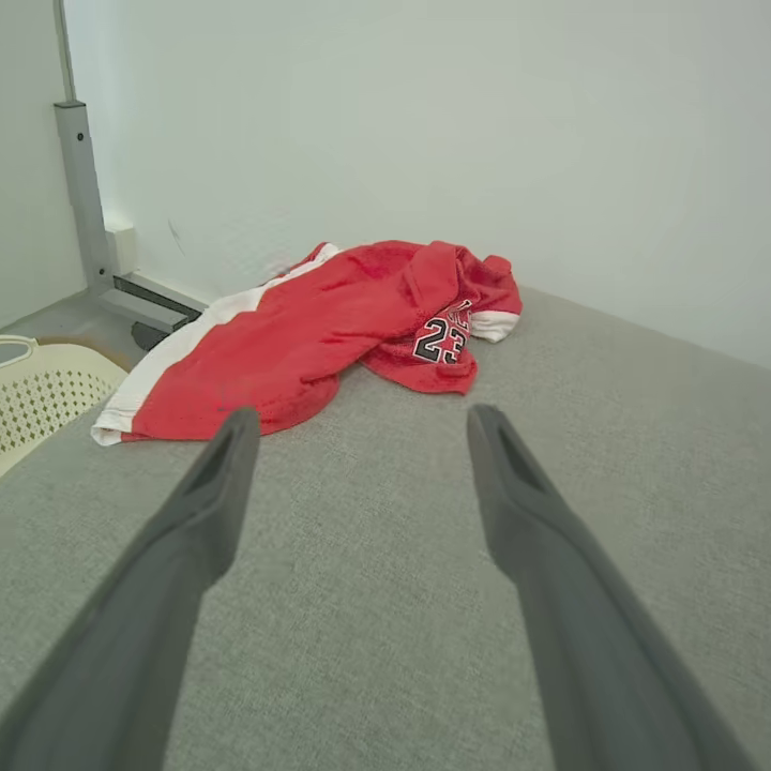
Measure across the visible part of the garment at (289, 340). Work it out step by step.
True size ≈ 28.7 cm
Edges: (130, 373), (519, 293)
Size in the image = √((519 - 130)² + (373 - 293)²) = 397 px
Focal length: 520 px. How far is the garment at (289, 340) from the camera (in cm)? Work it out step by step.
Distance from the camera = focal length · true size / size in the image = 520 · 28.7 / 397 = 37.6 cm
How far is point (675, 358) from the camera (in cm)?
40.9
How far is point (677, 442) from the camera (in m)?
0.32
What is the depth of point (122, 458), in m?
0.29
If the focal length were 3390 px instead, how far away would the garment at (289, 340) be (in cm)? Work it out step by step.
Distance from the camera = focal length · true size / size in the image = 3390 · 28.7 / 397 = 245.1 cm
